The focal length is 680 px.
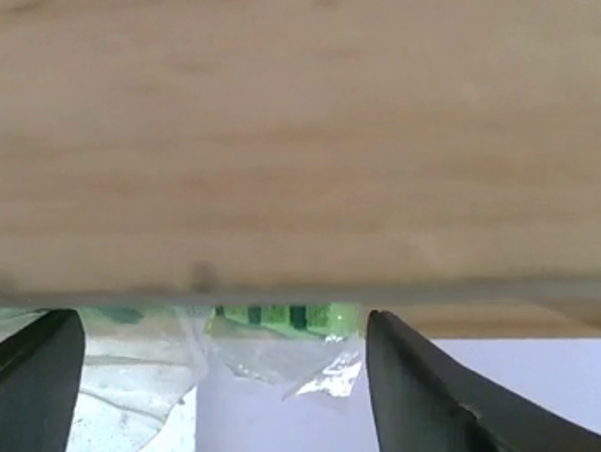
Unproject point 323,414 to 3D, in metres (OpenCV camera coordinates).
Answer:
(0.026, 0.224, 0.811)

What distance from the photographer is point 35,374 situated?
114 mm

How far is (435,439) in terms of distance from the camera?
0.095m

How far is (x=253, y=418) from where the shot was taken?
0.832 meters

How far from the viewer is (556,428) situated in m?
0.086

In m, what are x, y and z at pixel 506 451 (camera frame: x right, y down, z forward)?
(0.023, 0.025, 0.076)

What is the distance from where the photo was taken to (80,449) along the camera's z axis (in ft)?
1.903

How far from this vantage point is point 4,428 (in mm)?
99

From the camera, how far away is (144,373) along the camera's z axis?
2.227 feet

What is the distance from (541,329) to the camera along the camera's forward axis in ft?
1.289

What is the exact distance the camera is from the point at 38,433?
11.5cm

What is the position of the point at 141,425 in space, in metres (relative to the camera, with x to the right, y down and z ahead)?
(-0.162, 0.202, 0.682)
